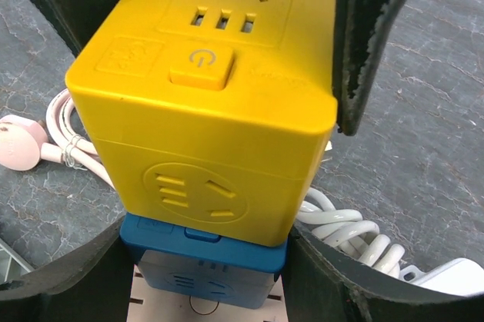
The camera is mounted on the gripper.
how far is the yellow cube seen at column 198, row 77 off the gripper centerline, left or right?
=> My estimate is 0.1 centimeters left.
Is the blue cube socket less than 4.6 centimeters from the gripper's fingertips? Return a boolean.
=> true
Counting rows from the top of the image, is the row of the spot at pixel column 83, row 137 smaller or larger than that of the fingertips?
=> The row number is smaller for the spot at pixel column 83, row 137.
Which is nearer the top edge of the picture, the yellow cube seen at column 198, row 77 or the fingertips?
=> The yellow cube seen at column 198, row 77 is closer to the top edge than the fingertips.
